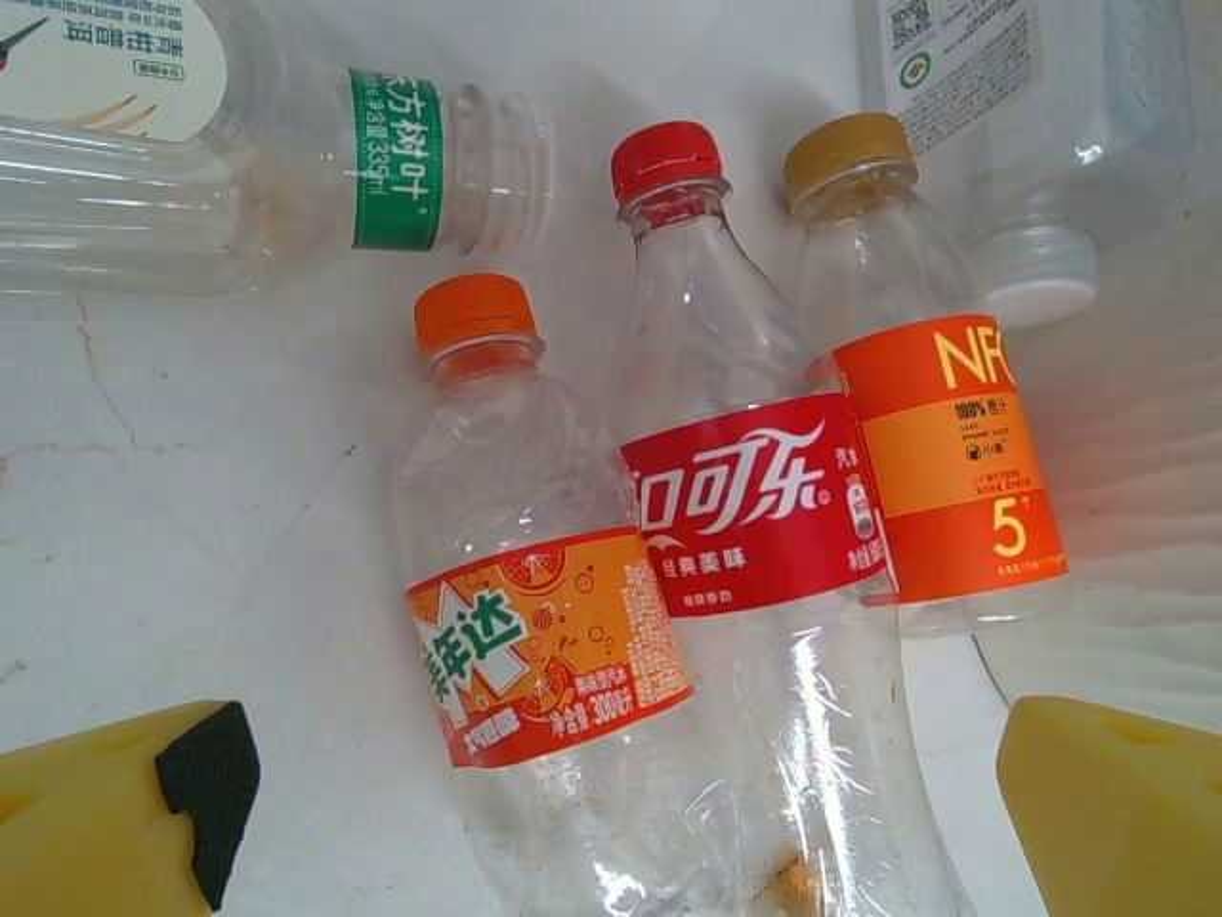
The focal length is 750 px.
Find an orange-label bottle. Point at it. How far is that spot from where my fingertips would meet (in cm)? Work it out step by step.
Where the fingertips would meet: pixel (624, 736), depth ≈ 9.4 cm
Orange-label bottle: pixel (936, 402), depth ≈ 20.3 cm
Forward = object depth − fingertip depth = 20.3 − 9.4 = 10.9 cm
Right of the fingertips ≈ 8.6 cm
Down from the fingertips ≈ -5.0 cm
Distance = √(forward² + right² + down²) = √(10.9² + 8.6² + (-5.0)²) = 14.8 cm
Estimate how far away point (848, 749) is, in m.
0.179
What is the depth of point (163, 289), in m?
0.180
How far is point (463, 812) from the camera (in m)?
0.182
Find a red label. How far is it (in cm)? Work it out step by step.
Position in the image: (757, 511)
Edge pixels: (734, 413), (779, 600)
Size in the image = √((779 − 734)² + (600 − 413)²) = 192 px
True size ≈ 4.4 cm
Depth = focal length × true size ÷ size in the image = 750 × 4.4 ÷ 192 = 17.2 cm
